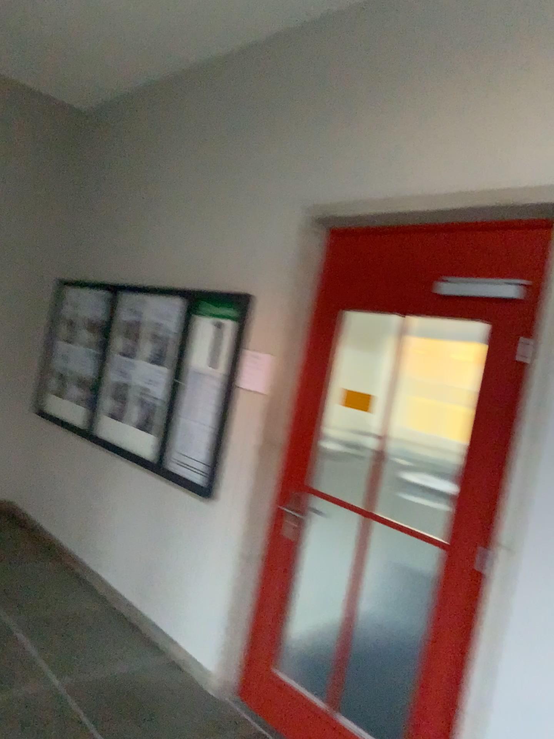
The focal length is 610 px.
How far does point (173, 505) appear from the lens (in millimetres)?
3584

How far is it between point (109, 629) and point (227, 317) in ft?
6.20

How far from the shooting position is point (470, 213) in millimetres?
2424

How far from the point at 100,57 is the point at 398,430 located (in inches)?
128

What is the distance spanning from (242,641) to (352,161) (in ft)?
7.86

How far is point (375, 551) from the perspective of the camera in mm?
2592

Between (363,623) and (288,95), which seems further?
(288,95)

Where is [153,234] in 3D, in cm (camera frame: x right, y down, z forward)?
(-85, -88, 421)

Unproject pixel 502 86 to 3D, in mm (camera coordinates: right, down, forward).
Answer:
(877, -1065, 2367)

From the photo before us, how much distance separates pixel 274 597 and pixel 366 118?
2.33 m

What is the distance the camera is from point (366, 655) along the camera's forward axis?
2559mm

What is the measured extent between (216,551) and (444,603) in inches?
52.9

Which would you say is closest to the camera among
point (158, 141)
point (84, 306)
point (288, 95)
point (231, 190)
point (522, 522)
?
point (522, 522)

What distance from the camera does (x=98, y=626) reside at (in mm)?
3469

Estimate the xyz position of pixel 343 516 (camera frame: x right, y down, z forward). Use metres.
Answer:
(0.31, 0.72, 2.81)

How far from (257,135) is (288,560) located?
7.63 feet

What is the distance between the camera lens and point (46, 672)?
9.52 feet

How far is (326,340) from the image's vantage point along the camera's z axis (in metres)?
2.96

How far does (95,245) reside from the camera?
487cm

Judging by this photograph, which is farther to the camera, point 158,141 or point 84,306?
point 84,306

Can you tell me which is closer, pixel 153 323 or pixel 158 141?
pixel 153 323

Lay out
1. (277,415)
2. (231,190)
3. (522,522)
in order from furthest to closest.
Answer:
(231,190), (277,415), (522,522)

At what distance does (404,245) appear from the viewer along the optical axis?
2.71 meters
